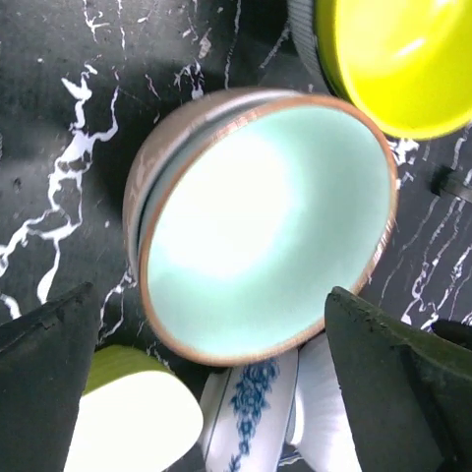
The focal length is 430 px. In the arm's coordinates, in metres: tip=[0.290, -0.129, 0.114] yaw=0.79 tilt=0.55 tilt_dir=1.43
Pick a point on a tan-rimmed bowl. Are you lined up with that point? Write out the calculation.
Tan-rimmed bowl: at (269, 206)
Spot straight below the gripper: (132, 186)
Gap right in the picture ≈ 0.054 m
Gap up in the picture ≈ -0.002 m
Picture right, in the arm's axes = (cos(yaw), sin(yaw)) = (cos(0.79), sin(0.79)) = (0.704, 0.710)
Picture up, in the arm's axes = (-sin(yaw), cos(yaw)) = (-0.710, 0.704)
Move = gap right × picture right + gap up × picture up = 0.054 × (0.704, 0.710) + (-0.002) × (-0.710, 0.704) = (0.039, 0.037) m
Target = tip + move = (0.290, -0.129) + (0.039, 0.037) = (0.329, -0.092) m
Distance to move = √(0.039² + 0.037²) = 0.054 m
Lined up (within 0.02 m)? 0.054 ≥ 0.02, so no
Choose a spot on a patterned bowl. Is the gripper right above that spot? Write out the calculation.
Patterned bowl: at (250, 392)
Spot straight below the gripper: (132, 186)
Gap right in the picture ≈ 0.047 m
Gap up in the picture ≈ -0.132 m
Picture right, in the arm's axes = (cos(yaw), sin(yaw)) = (cos(0.79), sin(0.79)) = (0.704, 0.710)
Picture up, in the arm's axes = (-sin(yaw), cos(yaw)) = (-0.710, 0.704)
Move = gap right × picture right + gap up × picture up = 0.047 × (0.704, 0.710) + (-0.132) × (-0.710, 0.704) = (0.127, -0.060) m
Target = tip + move = (0.290, -0.129) + (0.127, -0.060) = (0.417, -0.189) m
Distance to move = √(0.127² + (-0.060)²) = 0.140 m
Lined up (within 0.02 m)? 0.140 ≥ 0.02, so no
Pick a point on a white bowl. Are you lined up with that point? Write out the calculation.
White bowl: at (319, 433)
Spot straight below the gripper: (132, 186)
Gap right in the picture ≈ 0.090 m
Gap up in the picture ≈ -0.172 m
Picture right, in the arm's axes = (cos(yaw), sin(yaw)) = (cos(0.79), sin(0.79)) = (0.704, 0.710)
Picture up, in the arm's axes = (-sin(yaw), cos(yaw)) = (-0.710, 0.704)
Move = gap right × picture right + gap up × picture up = 0.090 × (0.704, 0.710) + (-0.172) × (-0.710, 0.704) = (0.185, -0.057) m
Target = tip + move = (0.290, -0.129) + (0.185, -0.057) = (0.475, -0.186) m
Distance to move = √(0.185² + (-0.057)²) = 0.194 m
Lined up (within 0.02 m)? 0.194 ≥ 0.02, so no
